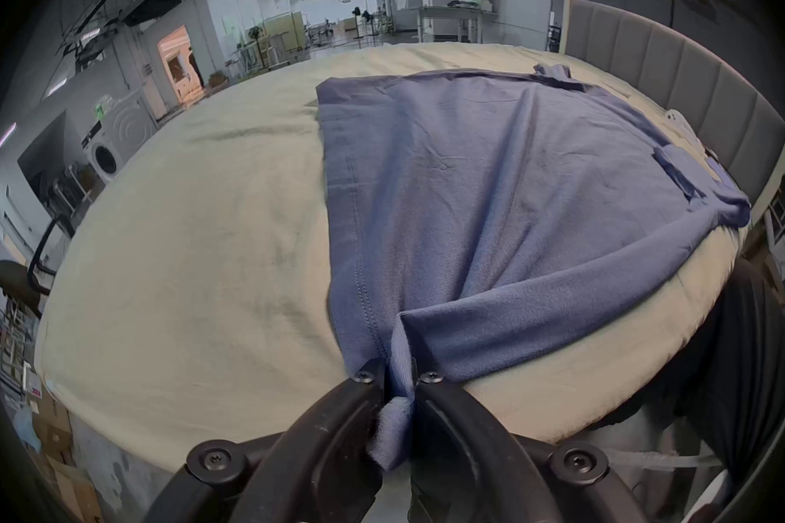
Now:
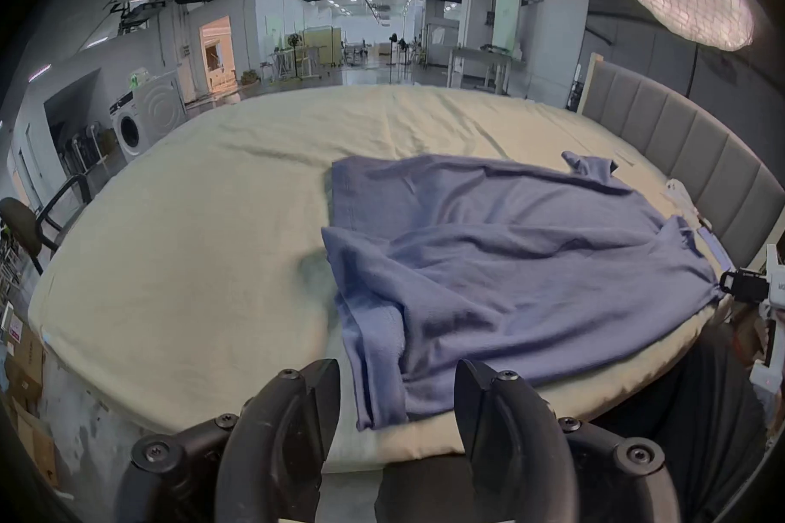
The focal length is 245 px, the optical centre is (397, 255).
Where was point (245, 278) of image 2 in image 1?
[207, 269]
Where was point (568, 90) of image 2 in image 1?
[546, 36]
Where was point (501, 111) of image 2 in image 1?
[478, 54]
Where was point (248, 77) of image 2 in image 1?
[216, 79]
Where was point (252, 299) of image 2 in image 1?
[215, 292]
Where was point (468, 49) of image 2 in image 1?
[435, 8]
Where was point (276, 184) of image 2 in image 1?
[238, 161]
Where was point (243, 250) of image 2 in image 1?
[205, 238]
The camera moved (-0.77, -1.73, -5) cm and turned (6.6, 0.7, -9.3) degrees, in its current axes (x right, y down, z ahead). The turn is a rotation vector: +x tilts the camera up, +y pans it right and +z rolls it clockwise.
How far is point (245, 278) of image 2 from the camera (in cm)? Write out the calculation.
Match in image 1: (207, 269)
Lens distortion: too large to triangulate
Estimated depth ≈ 19.7 cm
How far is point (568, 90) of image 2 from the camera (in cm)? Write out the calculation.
Match in image 1: (546, 36)
Lens distortion: too large to triangulate
Estimated depth ≈ 190.5 cm
